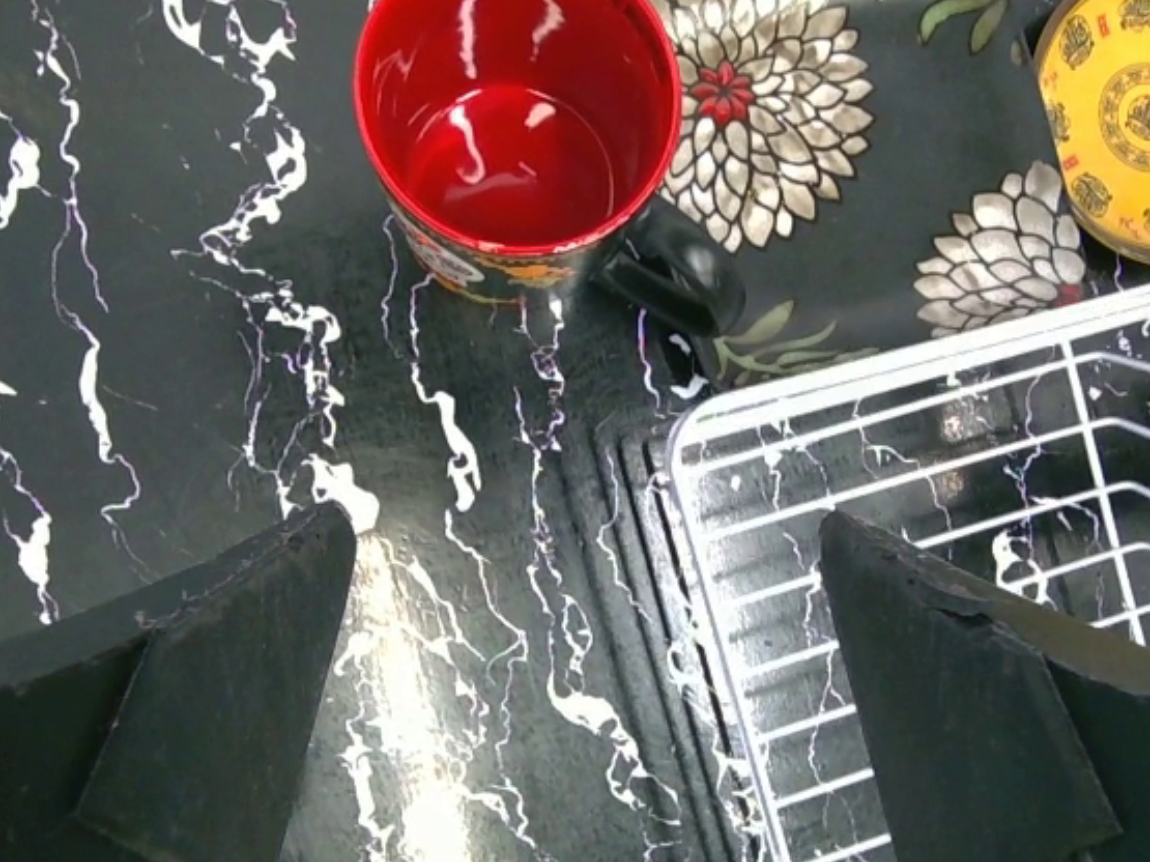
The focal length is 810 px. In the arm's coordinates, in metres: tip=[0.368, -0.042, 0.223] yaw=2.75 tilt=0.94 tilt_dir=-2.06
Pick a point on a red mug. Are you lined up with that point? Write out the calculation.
Red mug: at (516, 71)
Where the gripper would land if lowered straight down: (531, 494)
Error right in the picture ≈ -0.011 m
Error up in the picture ≈ 0.171 m
Picture right, in the arm's axes = (cos(yaw), sin(yaw)) = (cos(2.75), sin(2.75)) = (-0.924, 0.382)
Picture up, in the arm's axes = (-sin(yaw), cos(yaw)) = (-0.382, -0.924)
Move = error right * picture right + error up * picture up = -0.011 * (-0.924, 0.382) + 0.171 * (-0.382, -0.924) = (-0.055, -0.162) m
New position = tip + move = (0.368, -0.042) + (-0.055, -0.162) = (0.313, -0.204) m
Length of the move = sqrt((-0.055)^2 + (-0.162)^2) = 0.171 m
Lined up (within 0.02 m)? 0.171 >= 0.02, so no
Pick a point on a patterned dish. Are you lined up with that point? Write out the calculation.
Patterned dish: at (867, 158)
Where the gripper would land if lowered straight down: (531, 494)
Error right in the picture ≈ 0.154 m
Error up in the picture ≈ 0.158 m
Picture right, in the arm's axes = (cos(yaw), sin(yaw)) = (cos(2.75), sin(2.75)) = (-0.924, 0.382)
Picture up, in the arm's axes = (-sin(yaw), cos(yaw)) = (-0.382, -0.924)
Move = error right * picture right + error up * picture up = 0.154 * (-0.924, 0.382) + 0.158 * (-0.382, -0.924) = (-0.203, -0.087) m
New position = tip + move = (0.368, -0.042) + (-0.203, -0.087) = (0.165, -0.129) m
Length of the move = sqrt((-0.203)^2 + (-0.087)^2) = 0.221 m
Lined up (within 0.02 m)? 0.221 >= 0.02, so no
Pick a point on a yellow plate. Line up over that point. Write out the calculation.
Yellow plate: at (1146, 59)
Where the gripper would land if lowered straight down: (531, 494)
Error right in the picture ≈ 0.304 m
Error up in the picture ≈ 0.220 m
Picture right, in the arm's axes = (cos(yaw), sin(yaw)) = (cos(2.75), sin(2.75)) = (-0.924, 0.382)
Picture up, in the arm's axes = (-sin(yaw), cos(yaw)) = (-0.382, -0.924)
Move = error right * picture right + error up * picture up = 0.304 * (-0.924, 0.382) + 0.220 * (-0.382, -0.924) = (-0.365, -0.087) m
New position = tip + move = (0.368, -0.042) + (-0.365, -0.087) = (0.003, -0.129) m
Length of the move = sqrt((-0.365)^2 + (-0.087)^2) = 0.375 m
Lined up already (within 0.02 m)? 0.375 >= 0.02, so no
